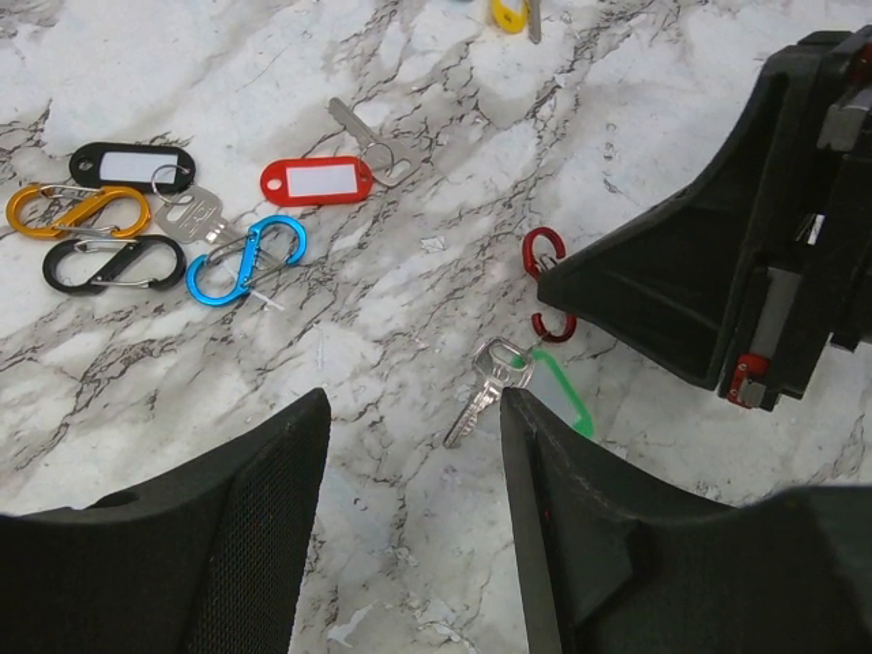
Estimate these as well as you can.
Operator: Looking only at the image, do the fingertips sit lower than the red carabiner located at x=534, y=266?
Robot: yes
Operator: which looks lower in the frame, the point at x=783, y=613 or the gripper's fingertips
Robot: the point at x=783, y=613
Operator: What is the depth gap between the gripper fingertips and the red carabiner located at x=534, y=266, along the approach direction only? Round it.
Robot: about 0.10 m
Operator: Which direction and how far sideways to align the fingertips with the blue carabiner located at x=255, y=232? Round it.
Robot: left: 0.07 m
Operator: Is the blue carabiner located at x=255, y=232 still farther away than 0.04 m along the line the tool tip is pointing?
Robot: yes
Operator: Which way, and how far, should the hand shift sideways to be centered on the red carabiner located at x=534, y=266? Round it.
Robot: right: 0.05 m
